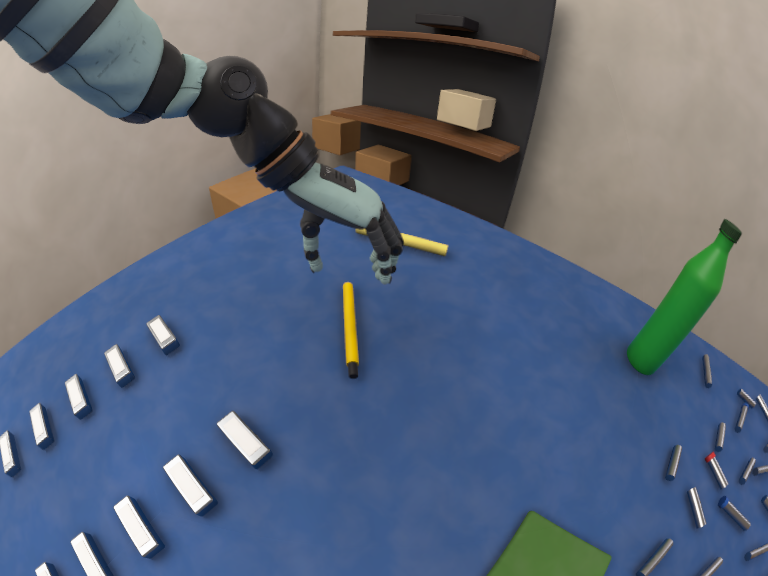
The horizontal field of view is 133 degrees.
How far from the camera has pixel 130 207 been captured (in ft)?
4.22

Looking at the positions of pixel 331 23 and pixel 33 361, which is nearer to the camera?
pixel 33 361

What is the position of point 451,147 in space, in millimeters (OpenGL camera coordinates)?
(313, 652, -1417)

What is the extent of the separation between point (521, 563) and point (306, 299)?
456 millimetres

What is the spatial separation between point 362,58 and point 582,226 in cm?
149.9

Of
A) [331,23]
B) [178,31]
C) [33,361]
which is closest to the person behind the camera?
[33,361]

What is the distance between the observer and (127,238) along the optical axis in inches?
52.87

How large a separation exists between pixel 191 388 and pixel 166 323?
0.14 meters

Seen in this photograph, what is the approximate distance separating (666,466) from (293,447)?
50.6 centimetres

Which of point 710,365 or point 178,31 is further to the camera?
point 178,31

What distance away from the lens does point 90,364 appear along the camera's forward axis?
0.36m

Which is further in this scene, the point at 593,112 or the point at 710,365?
the point at 593,112

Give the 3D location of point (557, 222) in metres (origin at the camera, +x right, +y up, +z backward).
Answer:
(0.841, 0.317, -1.429)

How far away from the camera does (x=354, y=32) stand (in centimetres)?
110.7

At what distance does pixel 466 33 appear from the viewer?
3.476 feet

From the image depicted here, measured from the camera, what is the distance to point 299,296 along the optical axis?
19.93 inches

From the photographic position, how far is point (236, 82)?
209mm

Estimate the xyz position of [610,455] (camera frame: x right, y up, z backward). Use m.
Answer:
(0.296, -0.219, -0.322)

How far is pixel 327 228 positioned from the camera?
2.157ft

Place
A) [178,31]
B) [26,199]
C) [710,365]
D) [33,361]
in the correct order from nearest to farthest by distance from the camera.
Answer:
[33,361]
[710,365]
[26,199]
[178,31]

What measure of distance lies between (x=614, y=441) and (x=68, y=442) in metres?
0.74

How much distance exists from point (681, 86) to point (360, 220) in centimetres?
144.9

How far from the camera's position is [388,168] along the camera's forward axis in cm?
148.2
